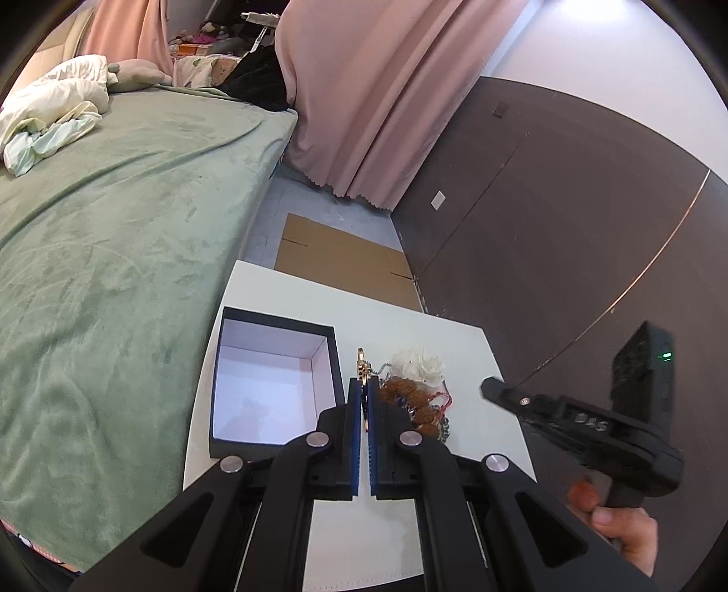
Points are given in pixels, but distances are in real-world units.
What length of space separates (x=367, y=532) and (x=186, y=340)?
0.255 meters

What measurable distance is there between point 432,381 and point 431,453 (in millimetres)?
265

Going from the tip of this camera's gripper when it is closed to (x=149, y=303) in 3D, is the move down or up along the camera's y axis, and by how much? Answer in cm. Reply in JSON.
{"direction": "up", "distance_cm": 4.4}

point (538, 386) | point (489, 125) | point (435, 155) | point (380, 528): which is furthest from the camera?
point (435, 155)

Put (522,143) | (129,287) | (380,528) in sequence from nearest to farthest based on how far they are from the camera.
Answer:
1. (380,528)
2. (129,287)
3. (522,143)

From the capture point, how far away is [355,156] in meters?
1.436

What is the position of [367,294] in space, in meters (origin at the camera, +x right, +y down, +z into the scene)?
(0.014, -0.073, 1.187)

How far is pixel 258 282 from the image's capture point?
1.106 feet

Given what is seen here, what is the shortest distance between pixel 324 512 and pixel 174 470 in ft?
0.432

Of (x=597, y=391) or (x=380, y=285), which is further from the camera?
(x=380, y=285)

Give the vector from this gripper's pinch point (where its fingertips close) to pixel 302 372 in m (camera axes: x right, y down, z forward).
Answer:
(-0.064, 0.028, 0.150)

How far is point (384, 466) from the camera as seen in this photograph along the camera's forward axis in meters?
0.073

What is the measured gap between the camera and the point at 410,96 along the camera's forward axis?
118.1 cm

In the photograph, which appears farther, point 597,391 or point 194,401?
point 597,391

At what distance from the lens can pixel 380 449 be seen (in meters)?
0.079

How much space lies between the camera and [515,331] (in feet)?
2.651

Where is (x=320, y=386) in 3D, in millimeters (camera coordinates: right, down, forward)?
(-42, 72, 260)

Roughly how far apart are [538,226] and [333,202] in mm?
1234

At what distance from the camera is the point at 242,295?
0.310 meters

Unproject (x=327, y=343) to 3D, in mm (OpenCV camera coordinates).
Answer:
(-34, 30, 262)

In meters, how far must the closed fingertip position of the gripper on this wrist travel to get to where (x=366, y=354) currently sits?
0.216

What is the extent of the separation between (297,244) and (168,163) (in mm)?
798

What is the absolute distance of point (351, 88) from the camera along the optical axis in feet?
3.788

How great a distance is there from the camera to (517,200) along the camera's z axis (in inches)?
35.09

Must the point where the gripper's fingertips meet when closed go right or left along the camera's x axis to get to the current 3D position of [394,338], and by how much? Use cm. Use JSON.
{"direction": "right", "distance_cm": 4.3}

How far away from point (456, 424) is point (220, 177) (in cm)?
60.4

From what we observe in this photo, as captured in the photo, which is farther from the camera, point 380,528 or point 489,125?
point 489,125
